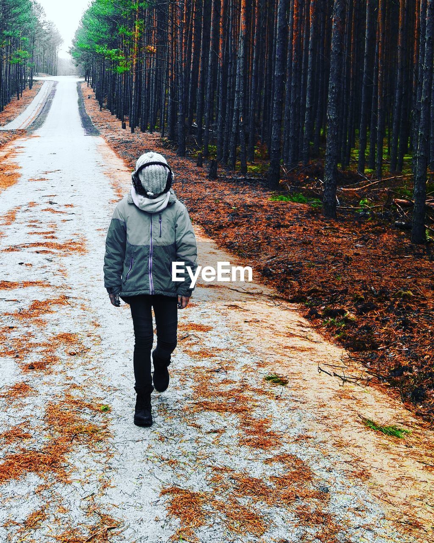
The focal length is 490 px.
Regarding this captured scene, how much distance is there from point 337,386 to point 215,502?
196 centimetres

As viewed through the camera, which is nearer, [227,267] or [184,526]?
[184,526]

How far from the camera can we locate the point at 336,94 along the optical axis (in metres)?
10.9

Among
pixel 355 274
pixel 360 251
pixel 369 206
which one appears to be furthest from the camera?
pixel 369 206

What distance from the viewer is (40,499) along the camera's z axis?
2.94 m

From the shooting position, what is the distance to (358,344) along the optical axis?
5.50m

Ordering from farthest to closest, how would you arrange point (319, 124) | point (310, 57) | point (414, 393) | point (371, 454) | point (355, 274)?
1. point (319, 124)
2. point (310, 57)
3. point (355, 274)
4. point (414, 393)
5. point (371, 454)

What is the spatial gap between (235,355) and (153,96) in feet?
106

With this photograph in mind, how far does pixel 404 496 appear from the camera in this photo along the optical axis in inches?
123

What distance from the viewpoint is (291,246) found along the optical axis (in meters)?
9.12

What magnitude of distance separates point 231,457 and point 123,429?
34.1 inches

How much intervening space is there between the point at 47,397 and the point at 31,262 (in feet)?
13.7

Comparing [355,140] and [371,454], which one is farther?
[355,140]

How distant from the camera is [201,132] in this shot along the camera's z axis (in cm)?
2706

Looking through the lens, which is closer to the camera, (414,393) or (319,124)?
(414,393)

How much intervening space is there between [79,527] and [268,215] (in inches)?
367

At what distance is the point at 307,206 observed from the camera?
498 inches

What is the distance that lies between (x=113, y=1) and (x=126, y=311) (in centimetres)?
3231

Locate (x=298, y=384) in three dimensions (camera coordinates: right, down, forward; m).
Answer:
(0.75, 1.05, 4.54)

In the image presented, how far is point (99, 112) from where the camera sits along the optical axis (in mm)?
51344

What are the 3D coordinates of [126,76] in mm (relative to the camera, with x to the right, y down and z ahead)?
(-7879, -16879, 42312)

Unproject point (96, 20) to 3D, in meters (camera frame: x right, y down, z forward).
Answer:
(-12.40, -25.91, 50.38)

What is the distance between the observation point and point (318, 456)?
3.49 meters
